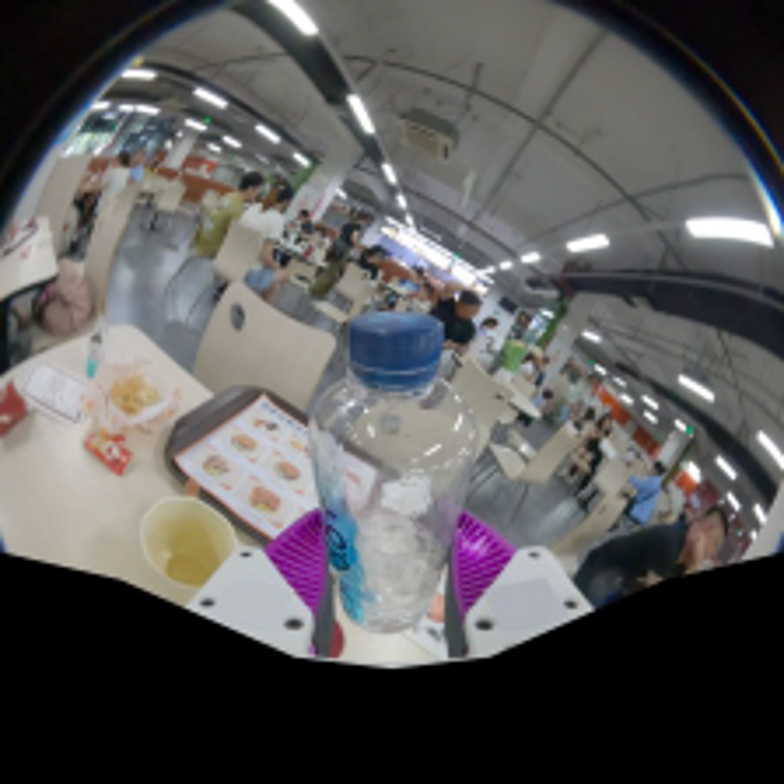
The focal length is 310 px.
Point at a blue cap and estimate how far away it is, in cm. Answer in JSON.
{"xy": [397, 351], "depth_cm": 8.0}
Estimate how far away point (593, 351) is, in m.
6.533
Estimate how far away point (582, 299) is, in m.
5.730
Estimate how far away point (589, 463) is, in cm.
363.1
